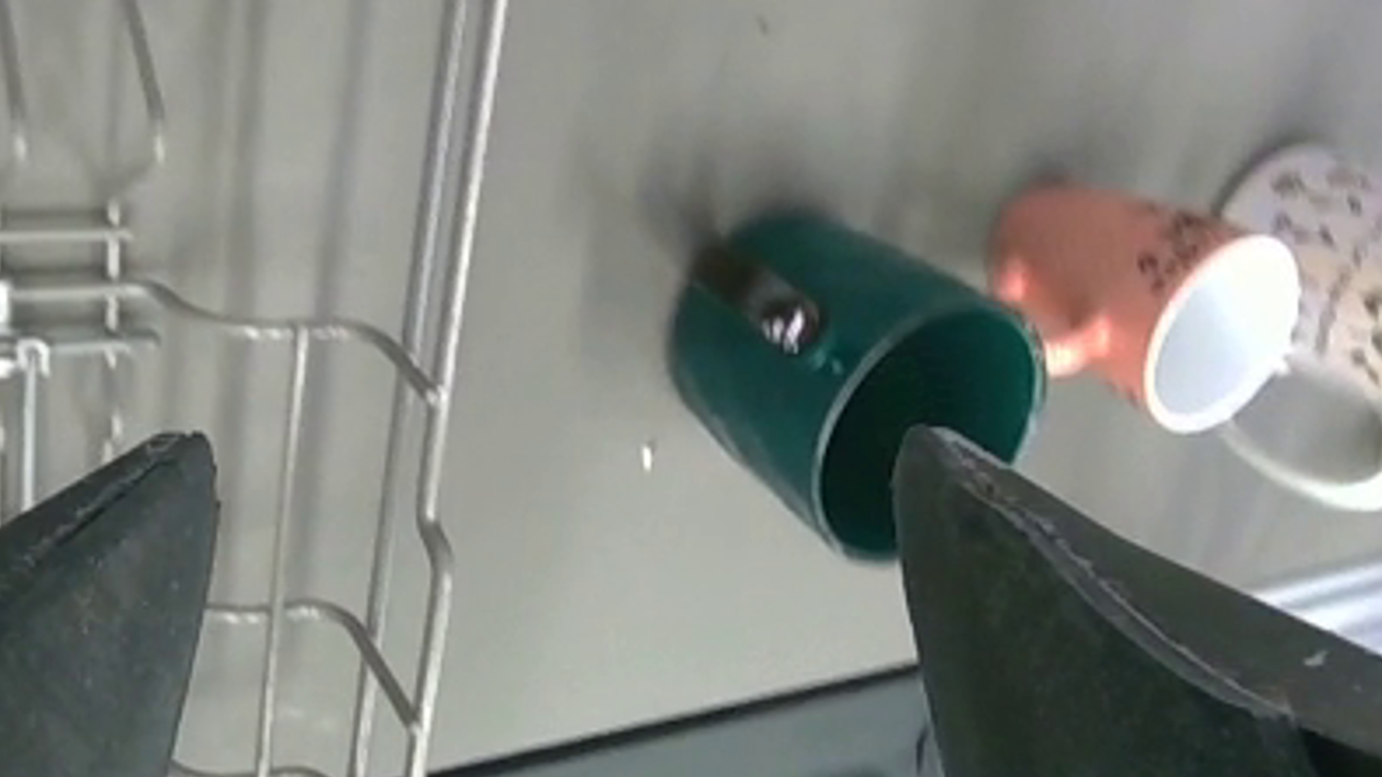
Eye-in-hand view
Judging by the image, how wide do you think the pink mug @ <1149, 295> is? 61 mm
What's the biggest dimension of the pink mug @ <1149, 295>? 102 mm
